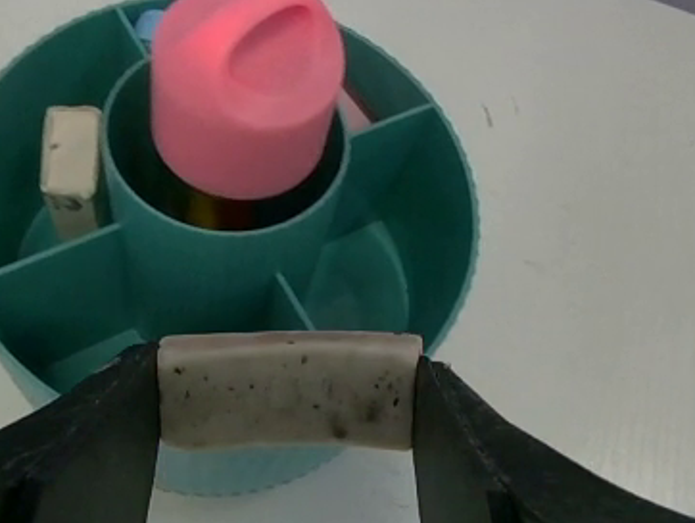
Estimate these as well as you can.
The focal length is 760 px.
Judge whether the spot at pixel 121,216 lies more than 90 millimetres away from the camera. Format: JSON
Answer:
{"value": true}
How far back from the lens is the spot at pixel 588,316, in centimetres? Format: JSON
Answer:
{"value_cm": 32.4}
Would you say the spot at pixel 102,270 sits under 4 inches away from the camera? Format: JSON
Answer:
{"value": false}
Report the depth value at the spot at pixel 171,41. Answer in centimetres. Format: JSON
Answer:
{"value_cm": 15.4}
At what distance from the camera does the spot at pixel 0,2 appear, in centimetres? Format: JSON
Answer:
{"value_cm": 34.7}
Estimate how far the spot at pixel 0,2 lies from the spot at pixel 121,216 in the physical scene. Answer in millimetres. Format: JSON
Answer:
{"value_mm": 220}
